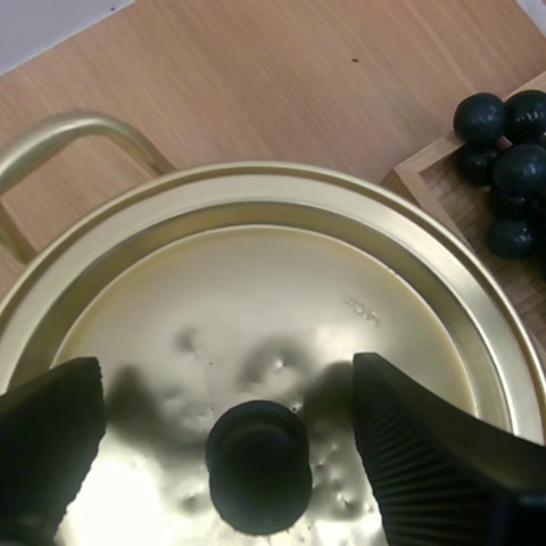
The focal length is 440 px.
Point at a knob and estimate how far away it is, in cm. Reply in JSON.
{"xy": [257, 464], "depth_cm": 9.9}
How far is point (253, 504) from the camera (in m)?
0.097
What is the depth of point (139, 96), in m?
0.217
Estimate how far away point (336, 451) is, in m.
0.125
